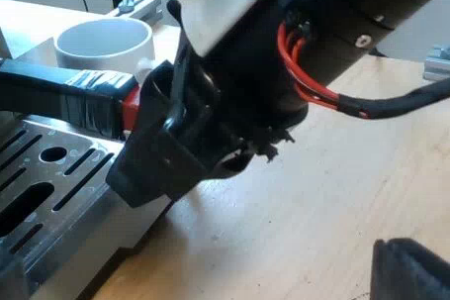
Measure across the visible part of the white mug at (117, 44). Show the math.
Real size ≈ 8.2 cm
Edges: (54, 39), (153, 48)
Size in the image = √((153 - 54)² + (48 - 39)²) = 99 px
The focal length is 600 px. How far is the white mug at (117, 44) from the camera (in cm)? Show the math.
Depth = focal length · real size / size in the image = 600 · 8.2 / 99 = 49.7 cm
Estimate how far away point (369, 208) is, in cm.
43.3
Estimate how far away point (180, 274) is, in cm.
39.3
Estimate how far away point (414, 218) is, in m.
0.422
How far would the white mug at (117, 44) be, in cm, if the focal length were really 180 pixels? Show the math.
Depth = focal length · real size / size in the image = 180 · 8.2 / 99 = 14.9 cm
